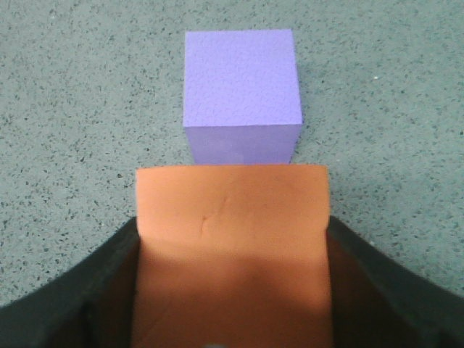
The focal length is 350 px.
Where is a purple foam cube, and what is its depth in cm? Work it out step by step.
Pixel: (243, 119)
Endpoints: (184, 96), (299, 96)
Apparent span = 299 - 184 = 115 px
Physical span ≈ 5.9 cm
Distance = focal length × physical span / apparent span = 350 × 5.9 / 115 = 18.0 cm
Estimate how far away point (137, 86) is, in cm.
25.7
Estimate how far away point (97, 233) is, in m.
0.216
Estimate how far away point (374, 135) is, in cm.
23.8
